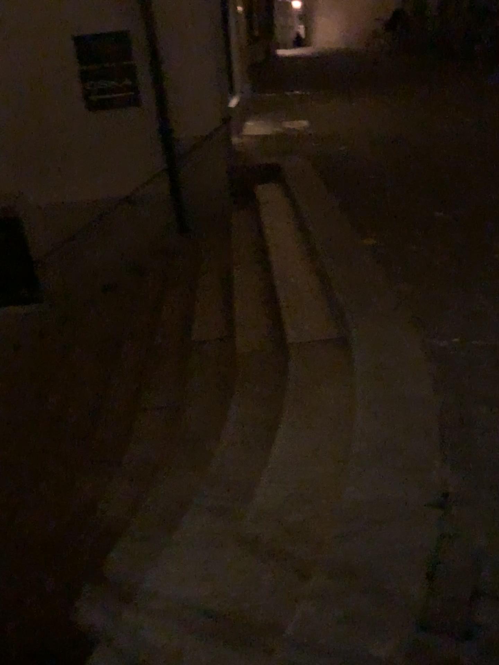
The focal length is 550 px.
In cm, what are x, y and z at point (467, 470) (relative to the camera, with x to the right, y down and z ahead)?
(72, 48, 182)

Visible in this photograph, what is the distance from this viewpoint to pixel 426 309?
9.34ft

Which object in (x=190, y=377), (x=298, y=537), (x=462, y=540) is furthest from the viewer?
(x=190, y=377)

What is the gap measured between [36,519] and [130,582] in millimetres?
1376

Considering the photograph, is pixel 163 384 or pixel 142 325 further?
pixel 142 325

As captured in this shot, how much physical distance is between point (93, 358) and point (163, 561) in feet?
9.78

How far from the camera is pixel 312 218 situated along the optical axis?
14.5 ft

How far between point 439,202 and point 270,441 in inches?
113

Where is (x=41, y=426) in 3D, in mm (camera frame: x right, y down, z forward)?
(-1650, 804, 4391)

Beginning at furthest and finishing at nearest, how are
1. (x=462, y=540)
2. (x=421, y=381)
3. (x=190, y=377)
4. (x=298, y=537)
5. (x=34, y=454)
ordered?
(x=34, y=454) → (x=190, y=377) → (x=421, y=381) → (x=298, y=537) → (x=462, y=540)

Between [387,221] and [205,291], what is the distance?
158cm

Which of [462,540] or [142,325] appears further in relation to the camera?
[142,325]

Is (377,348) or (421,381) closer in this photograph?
(421,381)

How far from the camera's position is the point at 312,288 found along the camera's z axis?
11.7 ft

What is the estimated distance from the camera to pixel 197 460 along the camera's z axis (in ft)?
9.04

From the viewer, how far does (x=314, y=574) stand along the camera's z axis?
156 cm

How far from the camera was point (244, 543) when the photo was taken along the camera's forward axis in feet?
6.16

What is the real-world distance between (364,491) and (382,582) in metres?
0.34

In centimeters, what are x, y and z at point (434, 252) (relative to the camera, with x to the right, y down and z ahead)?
(120, -47, 355)

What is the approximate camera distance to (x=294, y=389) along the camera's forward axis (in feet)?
9.25

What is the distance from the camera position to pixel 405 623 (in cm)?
138

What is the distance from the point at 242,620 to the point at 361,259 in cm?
243

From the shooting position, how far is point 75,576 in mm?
2455
